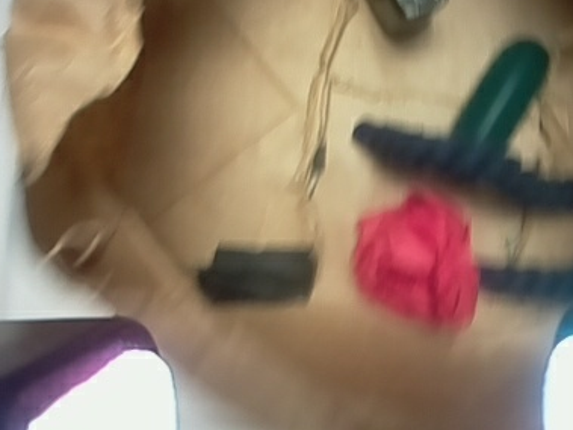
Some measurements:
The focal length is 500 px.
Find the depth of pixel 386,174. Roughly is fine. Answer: Approximately 24 centimetres.
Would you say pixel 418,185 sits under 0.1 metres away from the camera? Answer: no
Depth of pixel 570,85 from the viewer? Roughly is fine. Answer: Somewhere near 23 centimetres.
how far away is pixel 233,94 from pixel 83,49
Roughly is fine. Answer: My estimate is 10 centimetres.
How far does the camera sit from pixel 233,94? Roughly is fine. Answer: About 24 centimetres from the camera.
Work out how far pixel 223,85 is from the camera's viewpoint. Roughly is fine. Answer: Somewhere near 24 centimetres.
